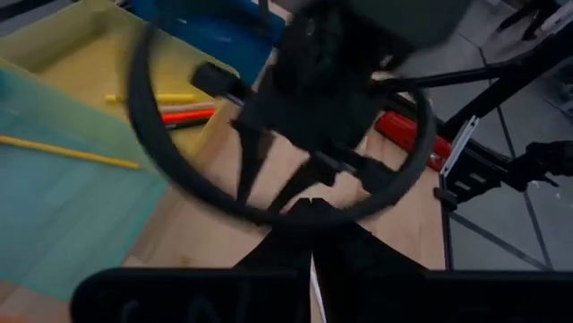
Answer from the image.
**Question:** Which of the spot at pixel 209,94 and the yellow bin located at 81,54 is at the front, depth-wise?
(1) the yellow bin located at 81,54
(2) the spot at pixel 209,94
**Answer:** (2) the spot at pixel 209,94

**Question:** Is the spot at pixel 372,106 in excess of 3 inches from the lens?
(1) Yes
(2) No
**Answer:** (1) Yes

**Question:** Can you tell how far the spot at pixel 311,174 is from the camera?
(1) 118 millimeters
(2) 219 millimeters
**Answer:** (2) 219 millimeters

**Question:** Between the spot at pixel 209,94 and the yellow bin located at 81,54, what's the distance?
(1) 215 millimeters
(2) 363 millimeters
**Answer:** (2) 363 millimeters

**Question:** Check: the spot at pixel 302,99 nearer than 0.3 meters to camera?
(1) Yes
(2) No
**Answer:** (1) Yes

